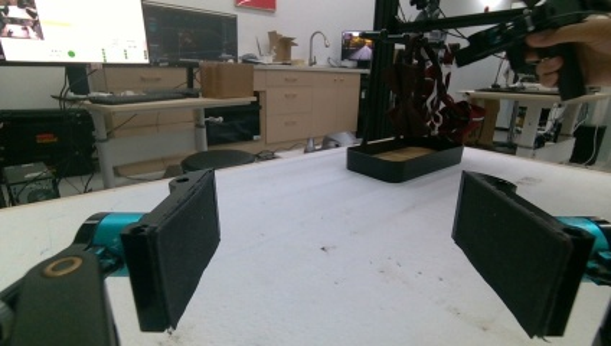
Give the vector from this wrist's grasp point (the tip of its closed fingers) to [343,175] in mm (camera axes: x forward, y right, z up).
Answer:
(334, 44, 4)

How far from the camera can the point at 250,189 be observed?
0.382 metres

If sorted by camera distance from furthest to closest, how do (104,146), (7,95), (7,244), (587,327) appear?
(7,95) > (104,146) > (7,244) > (587,327)

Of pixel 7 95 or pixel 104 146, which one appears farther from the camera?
pixel 7 95

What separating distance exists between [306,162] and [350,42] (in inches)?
135.52

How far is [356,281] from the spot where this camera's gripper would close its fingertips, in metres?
0.126

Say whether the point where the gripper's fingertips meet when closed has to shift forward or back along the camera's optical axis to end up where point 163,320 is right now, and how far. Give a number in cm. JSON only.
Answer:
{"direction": "back", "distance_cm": 4.2}

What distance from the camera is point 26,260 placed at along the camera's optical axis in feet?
0.759

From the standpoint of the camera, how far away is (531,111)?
1.957m

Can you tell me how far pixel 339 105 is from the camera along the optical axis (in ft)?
11.406

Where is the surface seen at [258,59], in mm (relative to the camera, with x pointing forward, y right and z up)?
(2991, -451, 1083)

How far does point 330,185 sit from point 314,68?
2945mm

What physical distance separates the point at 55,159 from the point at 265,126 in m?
1.630

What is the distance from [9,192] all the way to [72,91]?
536 millimetres

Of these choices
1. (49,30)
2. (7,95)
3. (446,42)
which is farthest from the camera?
(7,95)

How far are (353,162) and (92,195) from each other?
0.331 meters

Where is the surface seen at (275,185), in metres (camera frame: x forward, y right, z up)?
(0.398, -0.038, -0.016)

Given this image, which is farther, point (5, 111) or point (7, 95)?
point (7, 95)

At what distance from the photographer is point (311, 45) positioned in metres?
3.389

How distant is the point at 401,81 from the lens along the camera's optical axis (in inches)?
20.72

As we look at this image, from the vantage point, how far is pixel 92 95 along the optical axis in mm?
1406

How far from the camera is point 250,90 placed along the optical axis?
5.791ft

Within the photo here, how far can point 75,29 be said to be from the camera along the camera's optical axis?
1.345 metres

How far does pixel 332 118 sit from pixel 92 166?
7.416 feet

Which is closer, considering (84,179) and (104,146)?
(104,146)

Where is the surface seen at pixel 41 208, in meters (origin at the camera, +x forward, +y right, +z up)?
(0.317, -0.270, -0.036)

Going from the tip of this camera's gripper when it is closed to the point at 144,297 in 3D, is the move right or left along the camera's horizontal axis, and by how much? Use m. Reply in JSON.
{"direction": "left", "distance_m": 0.046}
